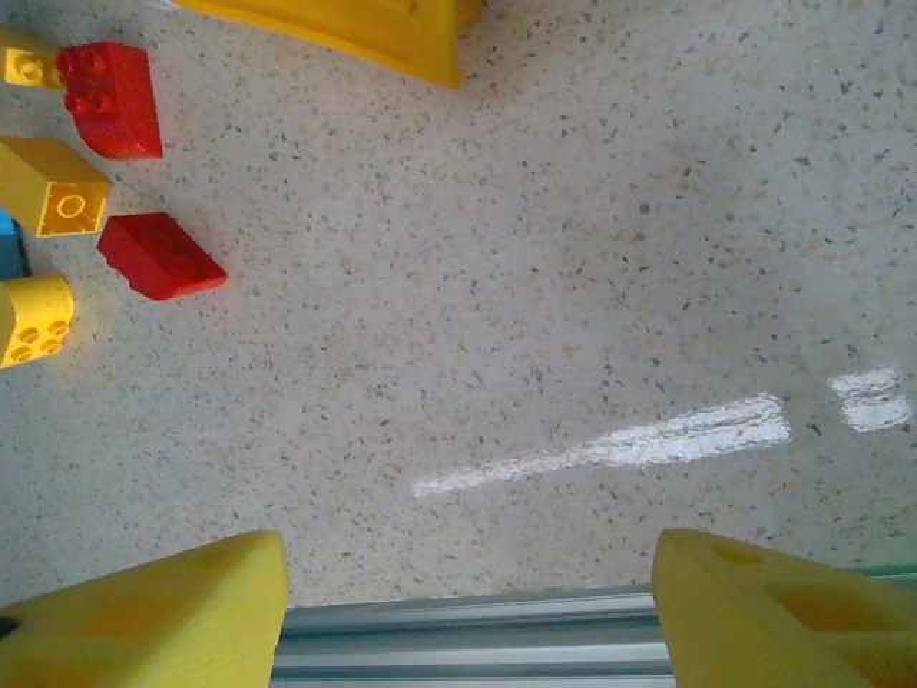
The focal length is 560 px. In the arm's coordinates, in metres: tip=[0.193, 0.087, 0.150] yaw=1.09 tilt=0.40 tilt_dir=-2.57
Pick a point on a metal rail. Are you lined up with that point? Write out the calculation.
Metal rail: at (473, 639)
Going straight down, the gripper lands at: (592, 348)
Error right in the picture ≈ -0.054 m
Error up in the picture ≈ -0.164 m
Picture right, in the arm's axes = (cos(yaw), sin(yaw)) = (cos(1.09), sin(1.09)) = (0.462, 0.887)
Picture up, in the arm's axes = (-sin(yaw), cos(yaw)) = (-0.887, 0.462)
Move = error right · picture right + error up · picture up = -0.054 · (0.462, 0.887) + (-0.164) · (-0.887, 0.462) = (0.121, -0.124) m
Target = tip + move = (0.193, 0.087) + (0.121, -0.124) = (0.314, -0.037) m
Length of the move = √(0.121² + (-0.124)²) = 0.173 m
Lined up (within 0.02 m)? 0.173 ≥ 0.02, so no
